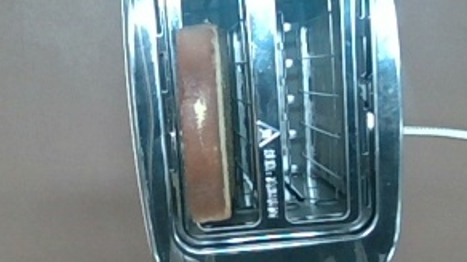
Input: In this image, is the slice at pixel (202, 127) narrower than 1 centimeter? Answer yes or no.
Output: no
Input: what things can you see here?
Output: a shiny metal toaster with a slice of bread in it and a white cord, on a brown surface.
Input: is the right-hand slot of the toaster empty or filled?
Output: the right-hand slot is empty.
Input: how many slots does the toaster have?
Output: two slots
